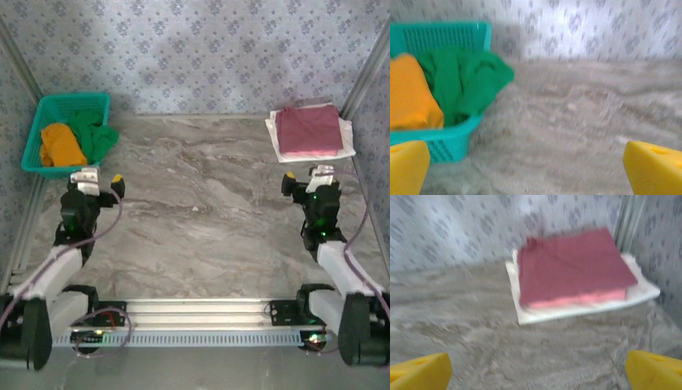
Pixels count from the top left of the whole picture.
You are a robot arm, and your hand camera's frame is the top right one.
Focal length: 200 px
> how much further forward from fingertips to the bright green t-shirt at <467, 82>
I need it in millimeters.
193
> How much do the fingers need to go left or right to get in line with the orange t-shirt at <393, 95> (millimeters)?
left by 182
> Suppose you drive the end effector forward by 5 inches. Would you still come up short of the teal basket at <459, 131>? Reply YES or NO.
NO
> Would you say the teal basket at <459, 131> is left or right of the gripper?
left
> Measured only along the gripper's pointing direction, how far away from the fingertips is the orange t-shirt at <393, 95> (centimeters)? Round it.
16
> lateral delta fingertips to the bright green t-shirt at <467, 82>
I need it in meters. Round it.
left by 0.09
